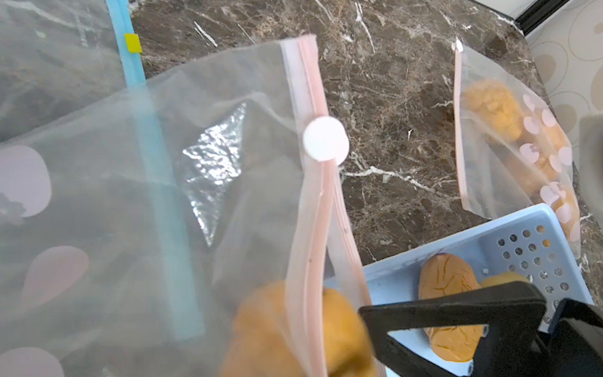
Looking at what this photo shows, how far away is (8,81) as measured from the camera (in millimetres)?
250

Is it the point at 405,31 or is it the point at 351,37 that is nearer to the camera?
the point at 351,37

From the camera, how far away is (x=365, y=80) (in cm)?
41.7

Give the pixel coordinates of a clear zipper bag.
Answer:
(55, 264)

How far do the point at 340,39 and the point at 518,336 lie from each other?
0.366m

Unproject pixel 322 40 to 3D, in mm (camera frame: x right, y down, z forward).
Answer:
(26, -152, 407)

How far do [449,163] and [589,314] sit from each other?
0.322 m

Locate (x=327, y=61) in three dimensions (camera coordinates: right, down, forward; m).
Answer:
(0.031, -0.128, 0.399)

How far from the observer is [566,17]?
68.2 centimetres

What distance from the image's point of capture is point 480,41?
587mm

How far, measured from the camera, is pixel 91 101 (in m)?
0.267

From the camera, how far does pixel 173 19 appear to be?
0.329m

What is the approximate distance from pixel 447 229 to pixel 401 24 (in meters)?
0.276

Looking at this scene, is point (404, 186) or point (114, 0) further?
point (404, 186)

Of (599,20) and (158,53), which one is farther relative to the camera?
(599,20)

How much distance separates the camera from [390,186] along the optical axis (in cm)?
37.3

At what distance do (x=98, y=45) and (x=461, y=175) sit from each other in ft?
1.145

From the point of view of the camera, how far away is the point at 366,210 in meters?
0.345
